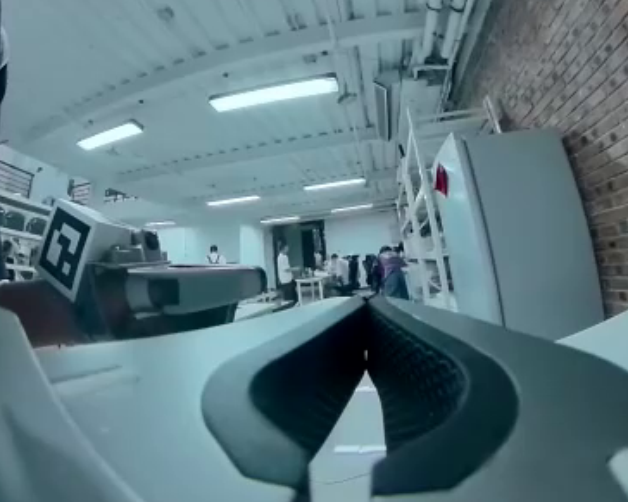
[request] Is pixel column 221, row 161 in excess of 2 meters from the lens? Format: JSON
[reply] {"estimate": true}
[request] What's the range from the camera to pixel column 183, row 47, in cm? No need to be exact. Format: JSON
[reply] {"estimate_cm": 179}
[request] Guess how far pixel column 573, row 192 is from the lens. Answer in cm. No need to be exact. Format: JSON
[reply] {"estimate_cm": 76}
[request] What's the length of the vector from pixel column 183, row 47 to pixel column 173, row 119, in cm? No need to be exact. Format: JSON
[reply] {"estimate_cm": 127}
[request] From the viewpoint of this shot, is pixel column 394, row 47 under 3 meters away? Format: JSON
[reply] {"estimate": true}
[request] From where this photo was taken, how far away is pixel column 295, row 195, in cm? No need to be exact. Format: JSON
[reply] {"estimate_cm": 433}
